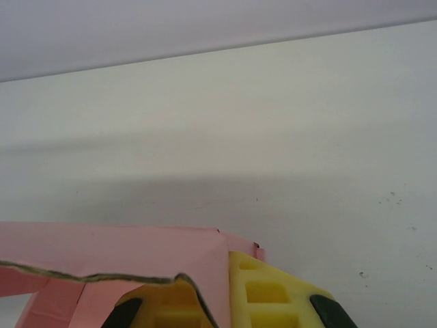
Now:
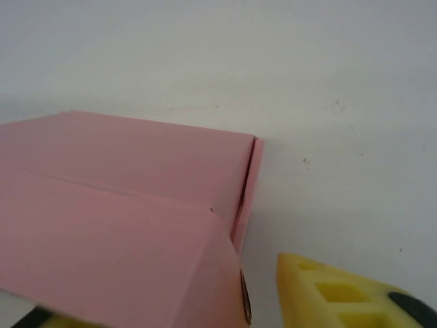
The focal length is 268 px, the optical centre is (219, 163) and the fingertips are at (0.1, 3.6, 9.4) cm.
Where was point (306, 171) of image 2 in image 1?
[365, 288]
